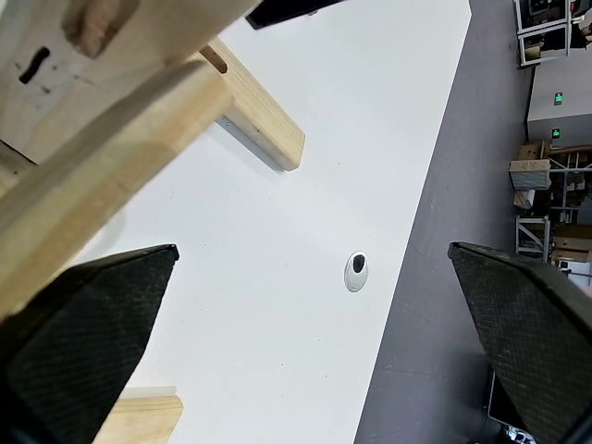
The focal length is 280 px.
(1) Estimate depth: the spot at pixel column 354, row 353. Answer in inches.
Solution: Roughly 16.1 inches.
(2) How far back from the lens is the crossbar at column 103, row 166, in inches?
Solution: Roughly 2.3 inches.
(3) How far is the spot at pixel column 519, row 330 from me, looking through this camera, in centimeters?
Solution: Roughly 6.5 centimeters.
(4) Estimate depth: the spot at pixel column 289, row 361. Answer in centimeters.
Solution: Roughly 31.3 centimeters.
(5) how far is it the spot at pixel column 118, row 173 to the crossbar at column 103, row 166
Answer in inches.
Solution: Roughly 0.1 inches.
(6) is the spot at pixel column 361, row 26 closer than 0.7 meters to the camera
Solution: Yes.
